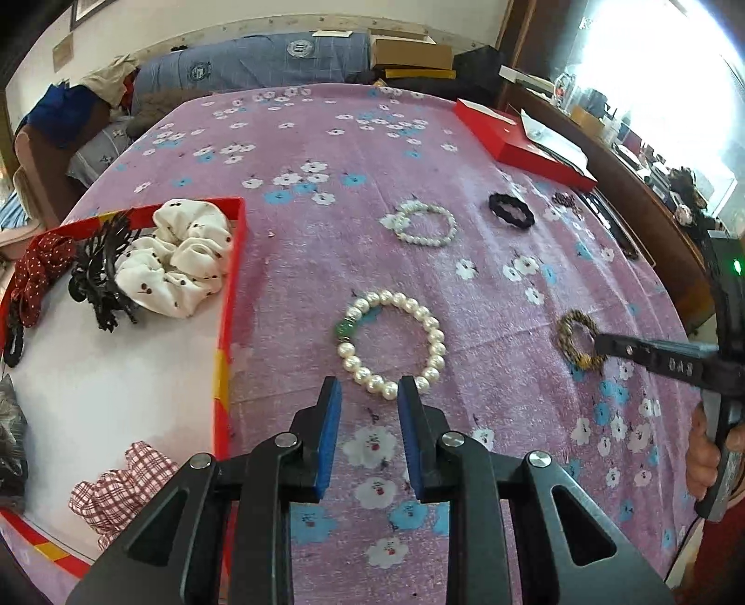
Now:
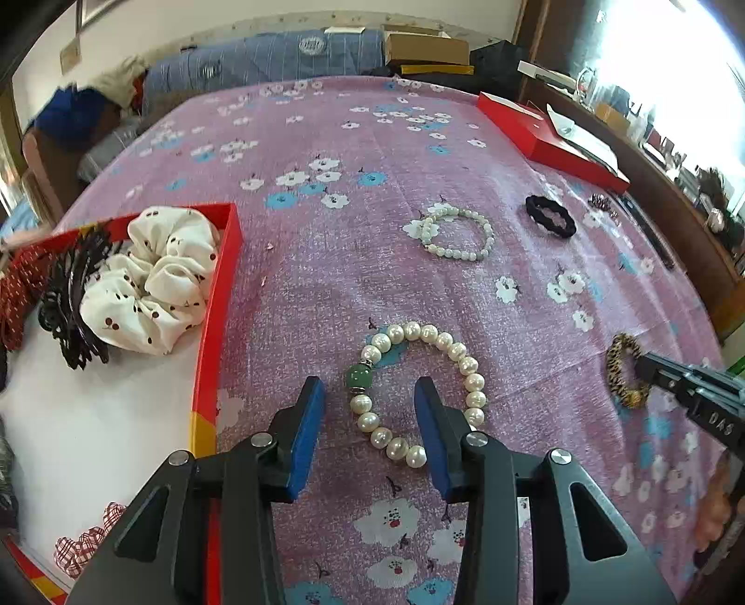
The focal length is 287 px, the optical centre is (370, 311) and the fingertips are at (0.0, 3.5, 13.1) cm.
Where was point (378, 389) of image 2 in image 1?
[359, 341]
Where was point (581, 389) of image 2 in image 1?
[533, 350]
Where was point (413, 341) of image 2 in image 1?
[386, 306]
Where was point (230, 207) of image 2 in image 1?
[240, 201]
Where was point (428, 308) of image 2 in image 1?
[399, 282]
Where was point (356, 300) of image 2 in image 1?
[341, 275]
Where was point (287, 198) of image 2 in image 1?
[283, 195]
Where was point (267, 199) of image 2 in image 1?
[266, 196]
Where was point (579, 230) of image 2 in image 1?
[538, 223]
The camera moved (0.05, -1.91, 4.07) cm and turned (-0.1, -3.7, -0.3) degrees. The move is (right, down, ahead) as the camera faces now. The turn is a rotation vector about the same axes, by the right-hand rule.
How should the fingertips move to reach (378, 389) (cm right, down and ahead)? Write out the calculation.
Match in image 1: (359, 341)
Lens distortion: small
Without the rotation = (359, 341) rotated by (0.1, 3.7, 0.3) degrees = (377, 340)
Disparity in y = 340 − 389 = -49 px
Pixels from centre = 340 − 311 = 29 px
Depth = (focal length × move down − pixels from centre × move ahead) ÷ disparity = (287 × (-1.91) − 29 × 4.07) ÷ (-49) = (-548.17 − 118.03) ÷ (-49) = -666.2 ÷ (-49) = 13.6 cm
Right of the camera = (x − centre x) × depth ÷ focal length = (378 − 370) × 13.6 ÷ 287 = 0.4 cm
Down from the camera = (y − centre y) × depth ÷ focal length = (389 − 311) × 13.6 ÷ 287 = 3.7 cm
Offset = (right, down, depth) − fingertips = (0.4, 3.7, 13.6) − (0.0, 3.5, 13.1) = (0.4, 0.2, 0.5) cm
Between the fingers? yes
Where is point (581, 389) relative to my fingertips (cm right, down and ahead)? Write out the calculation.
Match in image 1: (533, 350)
Lens distortion: too large to triangulate
Estimated depth ≈ 13.6 cm
Right of the camera ≈ 13.0 cm
Down from the camera ≈ 4.8 cm
Offset = (right, down, depth) − fingertips = (13.0, 4.8, 13.6) − (0.0, 3.5, 13.1) = (13.0, 1.3, 0.5) cm
Between the fingers? no
